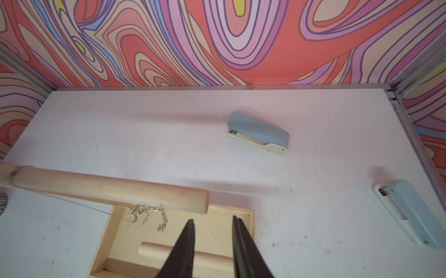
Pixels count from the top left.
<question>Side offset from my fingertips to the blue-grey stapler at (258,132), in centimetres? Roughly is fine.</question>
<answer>right 9</answer>
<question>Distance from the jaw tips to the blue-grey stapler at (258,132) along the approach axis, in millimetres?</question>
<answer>262</answer>
